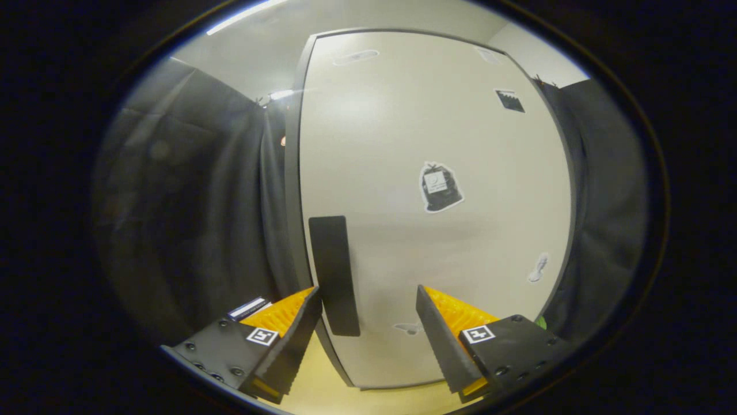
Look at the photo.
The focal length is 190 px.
Estimate depth: the spot at column 274, row 106.
Answer: Relative to the camera, the spot at column 274, row 106 sits at a depth of 72.5 centimeters.
Estimate depth: the spot at column 238, row 278.
Answer: Relative to the camera, the spot at column 238, row 278 sits at a depth of 62.4 centimeters.
Estimate depth: the spot at column 471, row 163.
Answer: Relative to the camera, the spot at column 471, row 163 sits at a depth of 18.9 centimeters.
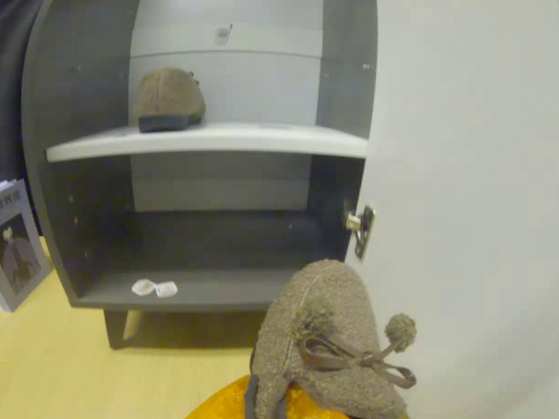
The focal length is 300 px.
Estimate depth: the white shelf near column 244, row 141.
Answer: Relative to the camera, the white shelf near column 244, row 141 sits at a depth of 26.7 centimeters.
Estimate depth: the open grey cabinet near column 78, row 104.
Answer: Relative to the camera, the open grey cabinet near column 78, row 104 sits at a depth of 28.6 centimeters.
Estimate depth: the spot at column 397, row 222.
Answer: Relative to the camera, the spot at column 397, row 222 sits at a depth of 25.4 centimeters.
